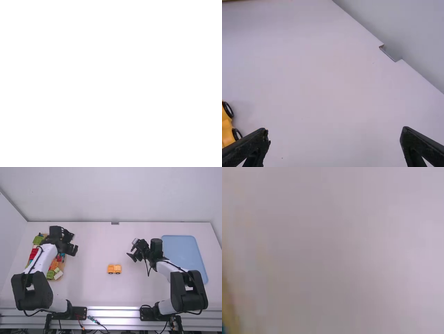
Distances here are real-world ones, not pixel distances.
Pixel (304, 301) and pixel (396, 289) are 7.5 cm apart.
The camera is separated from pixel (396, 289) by 22.2 cm.
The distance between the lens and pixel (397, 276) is 22.2 cm.
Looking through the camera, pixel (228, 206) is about 22.2 cm away.
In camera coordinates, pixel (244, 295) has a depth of 22.2 cm.
